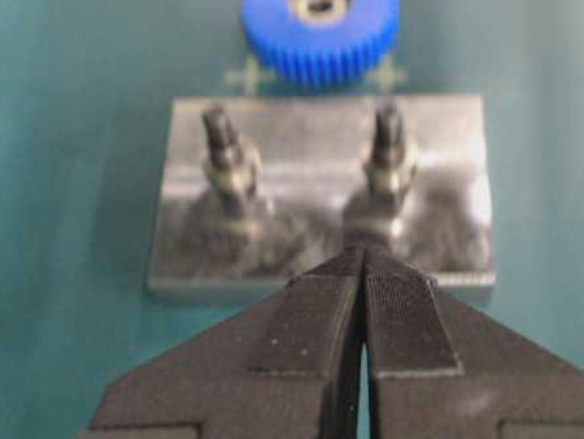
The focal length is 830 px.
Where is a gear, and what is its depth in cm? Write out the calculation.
Pixel: (321, 7)
Endpoints: (242, 16), (399, 16)
Span in the image = 399 − 242 = 157 px
Physical span ≈ 7.2 cm
Depth = focal length × physical span ÷ span in the image = 830 × 7.2 ÷ 157 = 38.1 cm
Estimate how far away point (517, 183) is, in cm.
35.1
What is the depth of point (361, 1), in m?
0.378
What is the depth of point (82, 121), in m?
0.373
